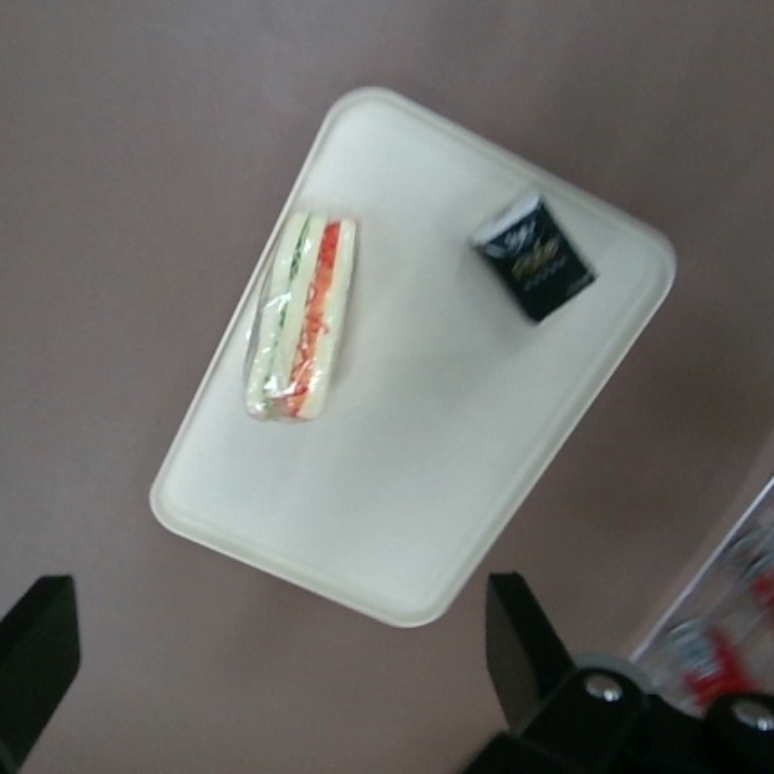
When resizing the outline of the tray at (451, 451) to match the small black packet at (536, 255), would a scale factor below 1 be an error? -> no
Which of the tray at (451, 451) or the small black packet at (536, 255) could be photographed in full against the smaller backdrop? -> the small black packet
